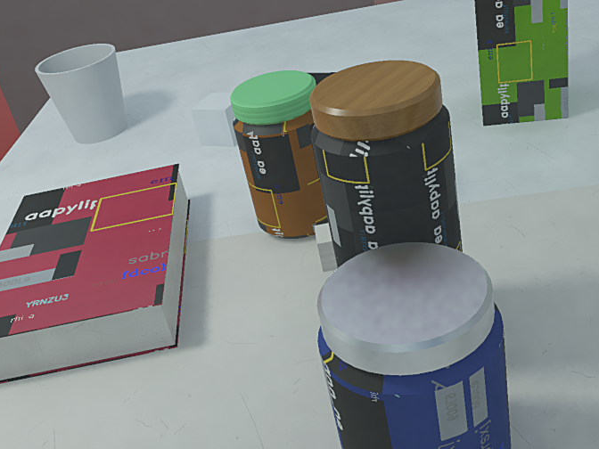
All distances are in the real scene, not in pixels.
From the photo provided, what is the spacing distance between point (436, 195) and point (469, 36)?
50.4 centimetres

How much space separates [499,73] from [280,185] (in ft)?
0.704

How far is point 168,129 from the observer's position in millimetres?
740

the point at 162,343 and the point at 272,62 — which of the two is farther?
the point at 272,62

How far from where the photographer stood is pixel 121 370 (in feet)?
1.447

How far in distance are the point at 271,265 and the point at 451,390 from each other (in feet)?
0.790

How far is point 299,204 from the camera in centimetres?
50.4

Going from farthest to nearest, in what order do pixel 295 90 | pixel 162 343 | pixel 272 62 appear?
pixel 272 62
pixel 295 90
pixel 162 343

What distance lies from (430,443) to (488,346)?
0.043 m

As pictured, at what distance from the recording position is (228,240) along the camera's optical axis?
1.773 ft

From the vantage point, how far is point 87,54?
0.763 metres

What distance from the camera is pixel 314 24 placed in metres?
0.940

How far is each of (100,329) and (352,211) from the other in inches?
7.05

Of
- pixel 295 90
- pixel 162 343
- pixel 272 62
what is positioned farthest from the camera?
pixel 272 62

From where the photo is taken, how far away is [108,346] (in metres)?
0.447

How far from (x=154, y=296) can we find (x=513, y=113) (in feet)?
1.093

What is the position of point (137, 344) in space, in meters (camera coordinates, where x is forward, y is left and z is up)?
(0.448, 0.095, -0.071)

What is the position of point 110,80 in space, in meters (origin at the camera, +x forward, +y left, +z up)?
(0.723, 0.180, 0.137)

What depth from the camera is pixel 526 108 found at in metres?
0.604

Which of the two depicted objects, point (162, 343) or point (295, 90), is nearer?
point (162, 343)

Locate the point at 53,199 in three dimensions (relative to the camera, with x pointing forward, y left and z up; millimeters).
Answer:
(575, 186, 19)

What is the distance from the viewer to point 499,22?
57.1 centimetres
